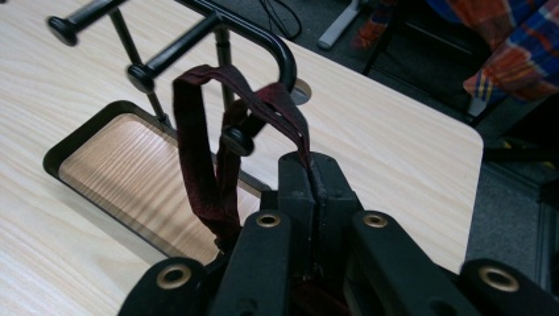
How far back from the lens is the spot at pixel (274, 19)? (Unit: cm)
About 139.5 centimetres.

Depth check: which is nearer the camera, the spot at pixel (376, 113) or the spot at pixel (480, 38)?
The spot at pixel (376, 113).

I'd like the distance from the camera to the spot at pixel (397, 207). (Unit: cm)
About 30.4 centimetres.

